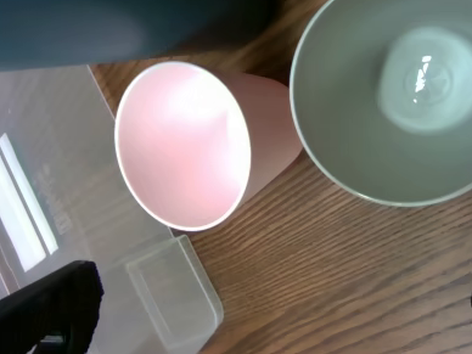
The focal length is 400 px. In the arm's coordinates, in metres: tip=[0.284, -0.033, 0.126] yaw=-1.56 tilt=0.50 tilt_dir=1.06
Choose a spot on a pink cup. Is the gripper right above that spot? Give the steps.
Pink cup: pixel (207, 141)
Spot straight below the gripper: (389, 164)
Error right in the picture ~ -0.095 m
Error up in the picture ~ 0.010 m
Picture right, in the arm's axes = (cos(yaw), sin(yaw)) = (cos(-1.56), sin(-1.56)) = (0.011, -1.000)
Picture up, in the arm's axes = (-sin(yaw), cos(yaw)) = (1.000, 0.011)
Move = error right * picture right + error up * picture up = -0.095 * (0.011, -1.000) + 0.010 * (1.000, 0.011) = (0.009, 0.095) m
Goal = tip + move = (0.284, -0.033) + (0.009, 0.095) = (0.293, 0.062) m
Distance to move = sqrt(0.009**2 + 0.095**2) = 0.095 m
Lined up (within 0.02 m)? 0.095 >= 0.02, so no
